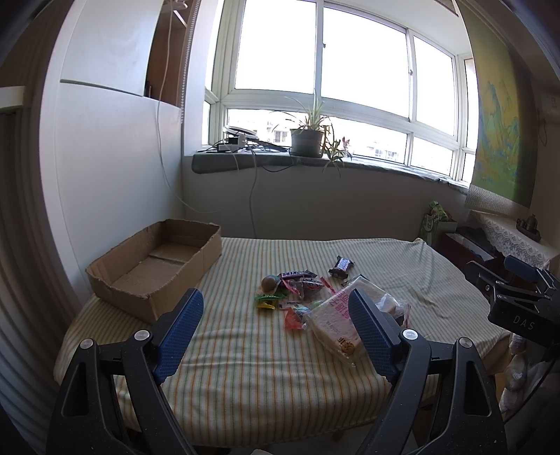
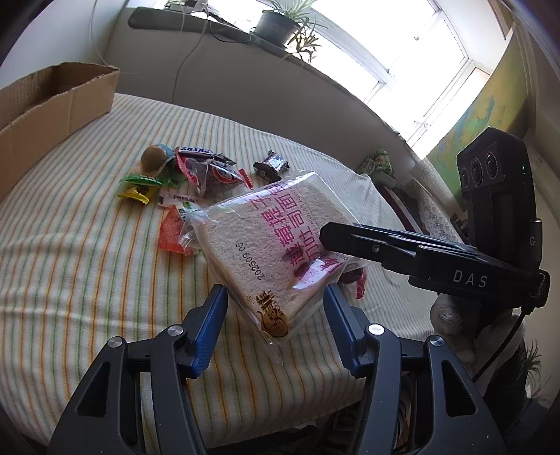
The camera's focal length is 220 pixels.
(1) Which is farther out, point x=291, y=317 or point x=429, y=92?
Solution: point x=429, y=92
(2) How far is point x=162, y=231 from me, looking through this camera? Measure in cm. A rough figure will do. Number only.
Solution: 14
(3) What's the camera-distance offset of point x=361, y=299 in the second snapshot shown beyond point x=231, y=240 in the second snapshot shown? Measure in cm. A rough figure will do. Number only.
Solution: 10
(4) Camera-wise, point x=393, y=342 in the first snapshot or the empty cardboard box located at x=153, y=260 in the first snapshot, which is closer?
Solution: point x=393, y=342 in the first snapshot
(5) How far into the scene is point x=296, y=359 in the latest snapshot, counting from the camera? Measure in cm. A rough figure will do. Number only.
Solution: 14
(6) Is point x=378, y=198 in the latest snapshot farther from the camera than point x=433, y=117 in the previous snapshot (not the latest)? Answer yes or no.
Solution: No.
